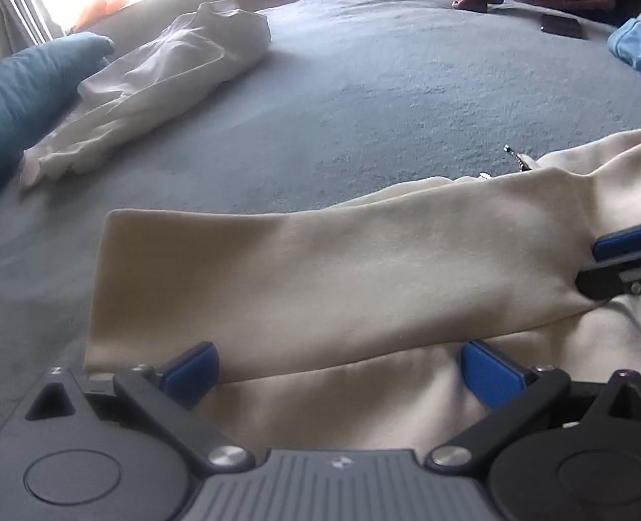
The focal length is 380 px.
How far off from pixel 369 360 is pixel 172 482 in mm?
101

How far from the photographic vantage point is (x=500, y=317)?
0.143 m

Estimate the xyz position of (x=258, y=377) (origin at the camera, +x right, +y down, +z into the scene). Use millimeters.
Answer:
(-26, 48, 150)

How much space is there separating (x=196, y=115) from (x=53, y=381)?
1.249 ft

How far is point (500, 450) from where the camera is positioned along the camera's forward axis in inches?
2.40

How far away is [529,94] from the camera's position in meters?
0.307

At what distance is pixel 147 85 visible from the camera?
0.431 meters

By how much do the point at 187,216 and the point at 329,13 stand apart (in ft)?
2.156

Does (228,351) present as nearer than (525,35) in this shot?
Yes

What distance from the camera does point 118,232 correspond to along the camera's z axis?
7.10 inches

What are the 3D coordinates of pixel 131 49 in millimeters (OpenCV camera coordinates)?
(-810, -874, 1270)

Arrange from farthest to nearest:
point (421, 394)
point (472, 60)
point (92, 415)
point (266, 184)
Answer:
1. point (472, 60)
2. point (266, 184)
3. point (421, 394)
4. point (92, 415)

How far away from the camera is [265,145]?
315 millimetres

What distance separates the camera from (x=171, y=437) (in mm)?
68

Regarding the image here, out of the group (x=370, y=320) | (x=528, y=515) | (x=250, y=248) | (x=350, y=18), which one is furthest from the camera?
(x=350, y=18)

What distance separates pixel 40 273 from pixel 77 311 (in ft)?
0.291

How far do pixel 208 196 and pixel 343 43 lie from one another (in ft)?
1.130

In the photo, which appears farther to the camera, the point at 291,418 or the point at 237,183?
the point at 237,183

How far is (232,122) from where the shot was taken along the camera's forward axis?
1.188 ft

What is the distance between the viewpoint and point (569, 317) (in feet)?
0.462

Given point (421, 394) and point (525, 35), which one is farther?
point (525, 35)

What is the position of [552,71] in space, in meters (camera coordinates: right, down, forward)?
(0.266, -0.220, 0.339)

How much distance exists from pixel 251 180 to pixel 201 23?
380mm
